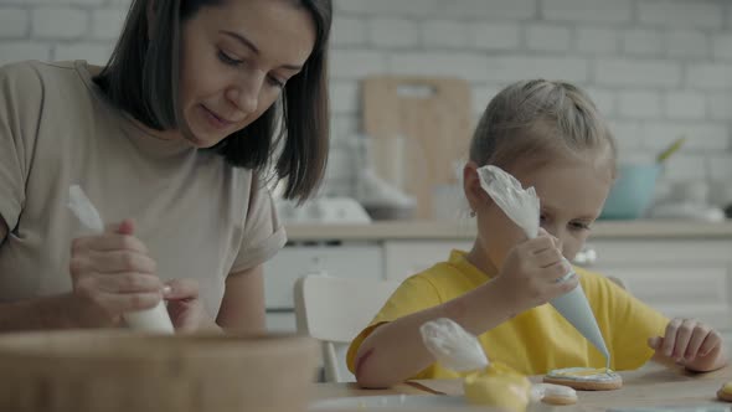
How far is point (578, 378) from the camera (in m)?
0.972
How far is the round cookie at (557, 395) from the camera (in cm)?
85.7
